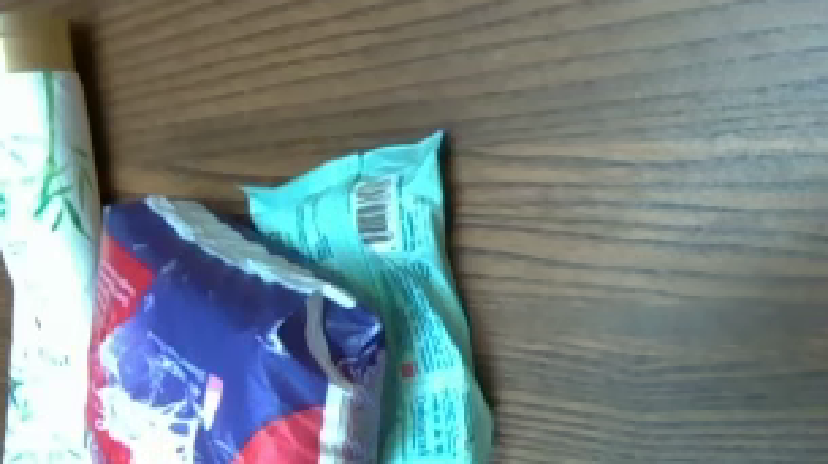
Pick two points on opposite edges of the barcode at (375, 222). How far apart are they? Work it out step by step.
Actual span: about 2.4 cm
Endpoints: (375, 180), (375, 248)
Apparent span = 248 - 180 = 68 px
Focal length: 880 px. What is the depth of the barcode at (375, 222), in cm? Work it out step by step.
Distance from the camera = focal length * actual span / apparent span = 880 * 2.4 / 68 = 31.1 cm
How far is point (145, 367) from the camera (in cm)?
28.9
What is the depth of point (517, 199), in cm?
31.5
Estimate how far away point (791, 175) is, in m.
0.278
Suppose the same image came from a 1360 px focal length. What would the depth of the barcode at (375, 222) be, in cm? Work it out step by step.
Distance from the camera = focal length * actual span / apparent span = 1360 * 2.4 / 68 = 48.0 cm
